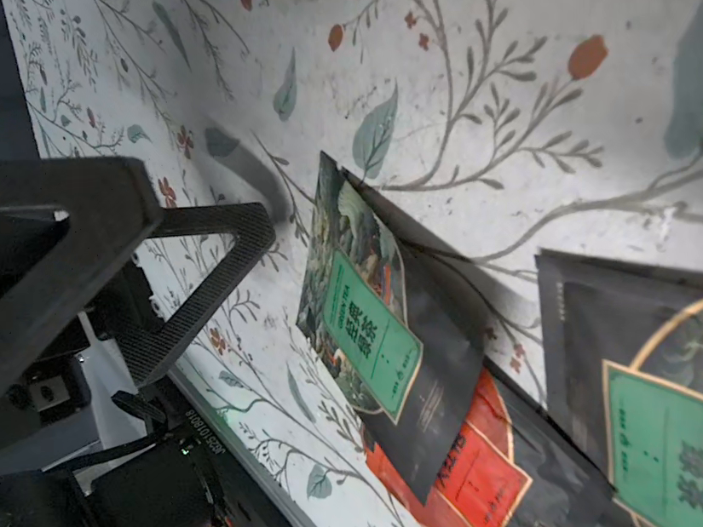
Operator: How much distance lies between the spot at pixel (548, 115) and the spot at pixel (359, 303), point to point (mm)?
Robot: 91 millimeters
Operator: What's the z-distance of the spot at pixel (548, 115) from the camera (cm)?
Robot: 12 centimeters
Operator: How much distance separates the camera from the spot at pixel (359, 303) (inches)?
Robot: 8 inches
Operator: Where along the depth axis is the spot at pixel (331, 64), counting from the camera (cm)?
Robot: 18 centimeters
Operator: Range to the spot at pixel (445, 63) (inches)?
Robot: 6 inches
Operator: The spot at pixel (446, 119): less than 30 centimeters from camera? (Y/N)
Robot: Y
